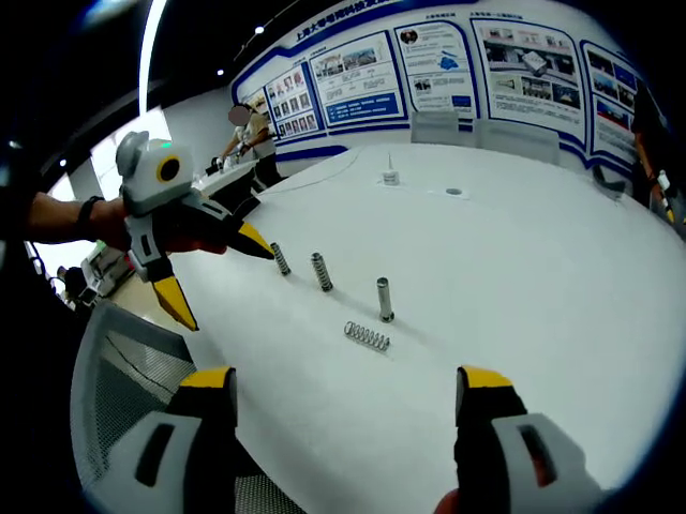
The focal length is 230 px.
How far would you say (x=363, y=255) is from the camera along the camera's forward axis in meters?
0.355

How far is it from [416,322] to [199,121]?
5.126m

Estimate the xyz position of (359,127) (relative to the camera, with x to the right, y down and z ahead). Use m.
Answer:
(0.145, -1.644, 2.340)

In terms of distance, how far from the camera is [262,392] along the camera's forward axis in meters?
0.204

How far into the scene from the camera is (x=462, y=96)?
54.93 inches

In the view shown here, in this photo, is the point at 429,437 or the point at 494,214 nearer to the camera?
the point at 429,437

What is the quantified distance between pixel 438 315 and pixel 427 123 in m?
2.016

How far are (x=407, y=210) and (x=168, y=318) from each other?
2.079 m

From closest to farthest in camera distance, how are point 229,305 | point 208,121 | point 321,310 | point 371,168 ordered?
point 321,310, point 229,305, point 371,168, point 208,121

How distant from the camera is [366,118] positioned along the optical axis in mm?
2199

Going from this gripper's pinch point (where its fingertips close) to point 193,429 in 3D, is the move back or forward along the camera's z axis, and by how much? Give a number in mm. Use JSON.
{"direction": "back", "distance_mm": 77}

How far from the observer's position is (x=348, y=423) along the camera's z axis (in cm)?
16.6

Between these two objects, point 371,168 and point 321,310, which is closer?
point 321,310

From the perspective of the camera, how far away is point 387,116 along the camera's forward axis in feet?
6.645

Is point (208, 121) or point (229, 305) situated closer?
point (229, 305)

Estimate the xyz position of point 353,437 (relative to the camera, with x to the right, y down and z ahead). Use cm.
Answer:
(0.5, 15.0, 15.5)

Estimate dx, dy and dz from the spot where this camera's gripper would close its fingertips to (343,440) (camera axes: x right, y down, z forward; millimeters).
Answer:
(-7, 91, 28)

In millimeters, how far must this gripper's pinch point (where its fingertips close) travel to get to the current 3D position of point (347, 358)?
104

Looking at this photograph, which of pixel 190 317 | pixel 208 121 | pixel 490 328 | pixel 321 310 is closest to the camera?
pixel 190 317

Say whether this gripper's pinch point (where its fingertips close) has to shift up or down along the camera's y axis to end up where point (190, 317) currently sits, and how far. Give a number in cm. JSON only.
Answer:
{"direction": "up", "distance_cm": 2.3}

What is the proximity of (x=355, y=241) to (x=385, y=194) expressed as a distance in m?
0.207

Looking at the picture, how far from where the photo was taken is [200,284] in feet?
1.322

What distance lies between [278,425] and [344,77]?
2935mm

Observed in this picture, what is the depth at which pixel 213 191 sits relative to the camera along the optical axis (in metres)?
1.745

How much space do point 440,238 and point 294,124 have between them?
3.469 metres

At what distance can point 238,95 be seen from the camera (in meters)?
3.248

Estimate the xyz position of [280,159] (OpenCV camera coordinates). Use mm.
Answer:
(-1221, -1935, 3656)
